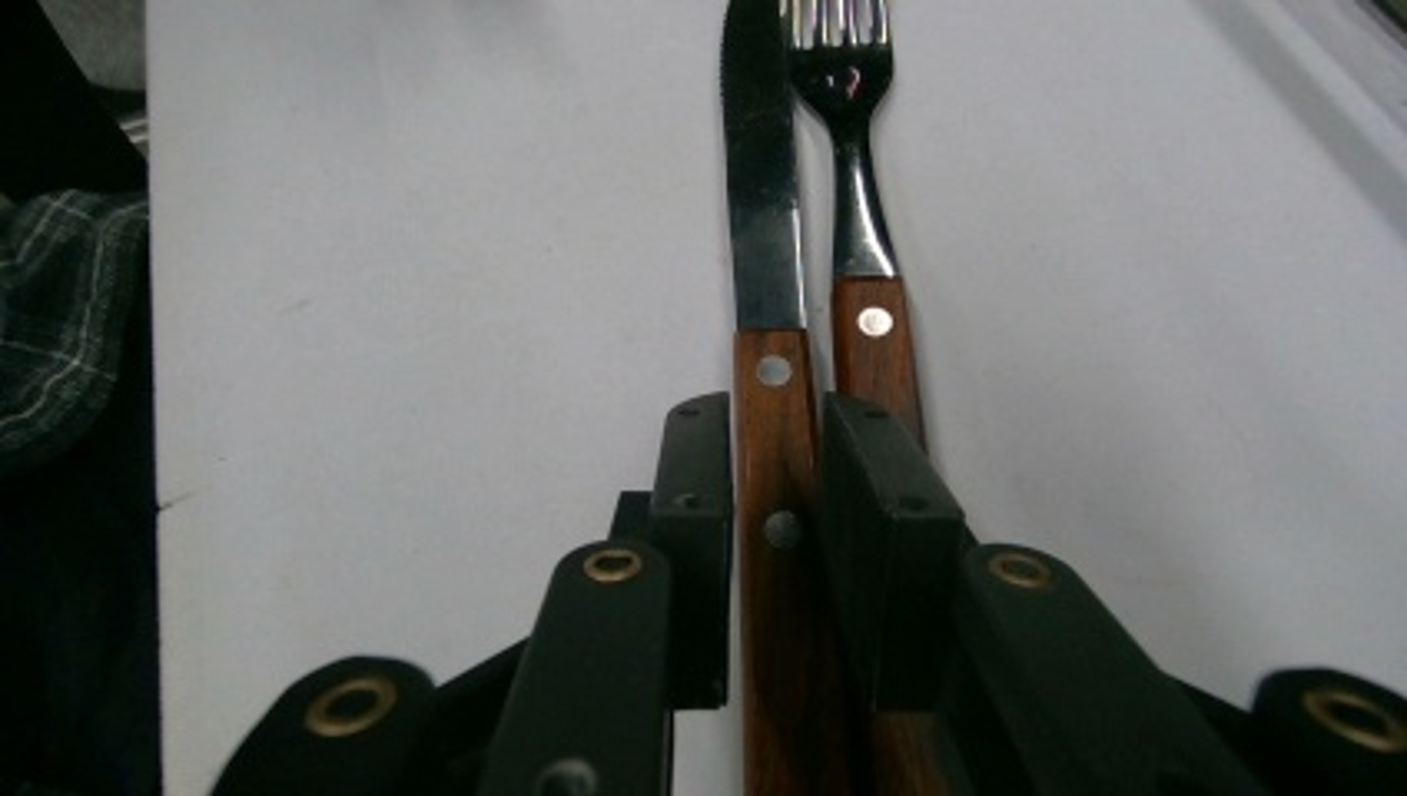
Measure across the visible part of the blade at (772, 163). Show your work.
Real size ≈ 1.3 cm
Edges: (729, 166), (796, 162)
Size in pixels = √((796 − 729)² + (166 − 162)²) = 67 px
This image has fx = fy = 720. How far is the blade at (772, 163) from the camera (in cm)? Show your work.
Distance = focal length × real size / size in pixels = 720 × 1.3 / 67 = 14.0 cm
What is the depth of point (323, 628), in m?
0.121
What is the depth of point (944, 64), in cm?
15.8
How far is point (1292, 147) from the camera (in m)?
0.141
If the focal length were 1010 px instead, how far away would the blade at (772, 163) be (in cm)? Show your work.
Distance = focal length × real size / size in pixels = 1010 × 1.3 / 67 = 19.6 cm
